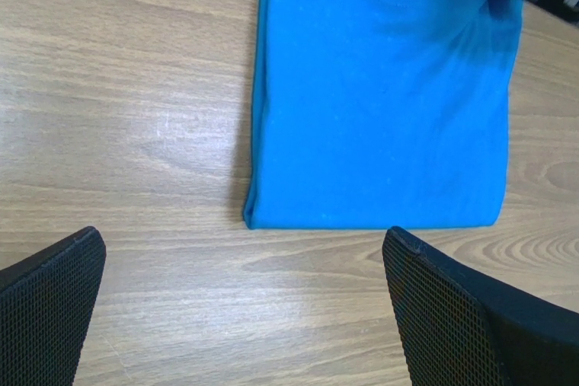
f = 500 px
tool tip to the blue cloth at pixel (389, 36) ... 257 mm
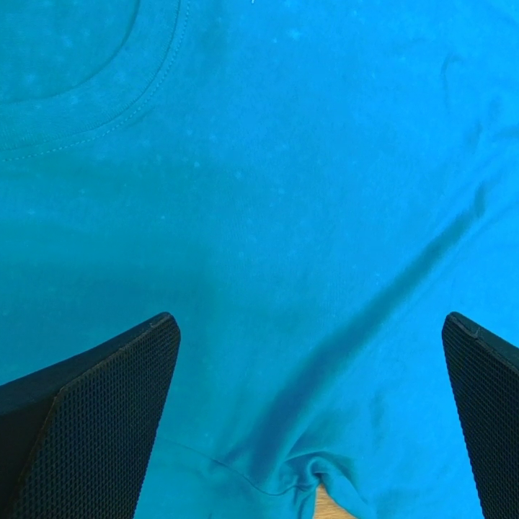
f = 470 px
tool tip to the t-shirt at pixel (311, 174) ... 115 mm
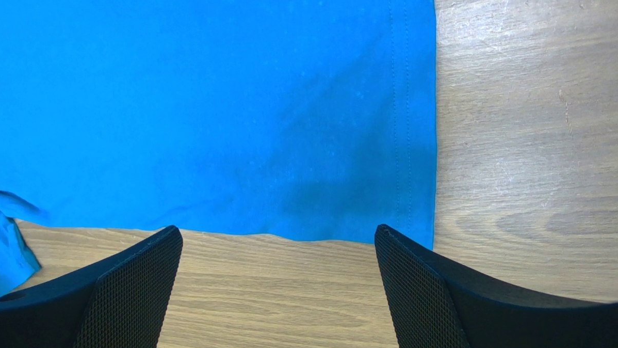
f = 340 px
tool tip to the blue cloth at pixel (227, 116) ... 100 mm
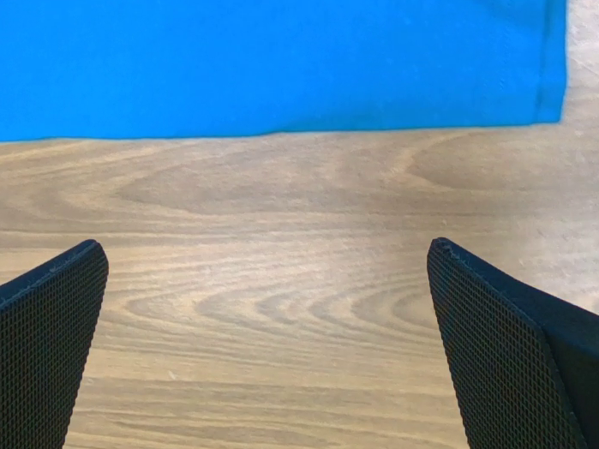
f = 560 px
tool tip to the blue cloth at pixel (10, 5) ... 250 mm
